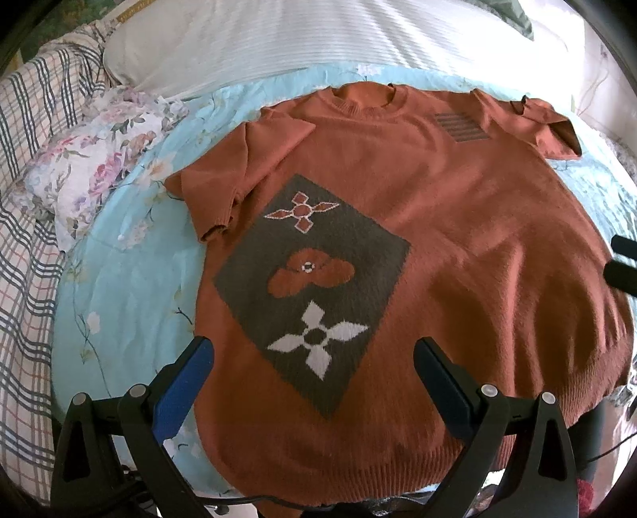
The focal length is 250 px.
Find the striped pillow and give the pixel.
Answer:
(318, 36)

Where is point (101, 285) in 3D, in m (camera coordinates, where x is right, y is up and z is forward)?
(-0.314, -0.026, 0.265)

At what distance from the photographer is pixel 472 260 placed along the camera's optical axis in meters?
0.186

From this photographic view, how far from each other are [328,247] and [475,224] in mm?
154

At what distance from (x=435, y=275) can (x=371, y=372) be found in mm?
96

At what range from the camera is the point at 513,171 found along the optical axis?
0.242 metres

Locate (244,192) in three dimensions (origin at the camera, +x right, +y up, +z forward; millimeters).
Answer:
(-82, 89, 273)

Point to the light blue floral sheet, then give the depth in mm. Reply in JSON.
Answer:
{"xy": [123, 287], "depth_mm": 253}

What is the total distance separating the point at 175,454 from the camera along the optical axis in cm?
13.0

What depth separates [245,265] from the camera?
22.9 cm

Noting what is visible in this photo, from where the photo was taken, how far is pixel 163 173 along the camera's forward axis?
1.415 feet

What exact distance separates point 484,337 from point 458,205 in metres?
0.152

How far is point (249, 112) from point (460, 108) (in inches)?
18.48

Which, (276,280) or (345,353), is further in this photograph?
(276,280)

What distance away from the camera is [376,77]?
44.6cm

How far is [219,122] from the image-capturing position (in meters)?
0.495

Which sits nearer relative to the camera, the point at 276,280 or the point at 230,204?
the point at 276,280

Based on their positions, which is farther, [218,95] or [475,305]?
[218,95]

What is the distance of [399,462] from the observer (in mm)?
107

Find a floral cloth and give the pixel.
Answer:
(95,159)
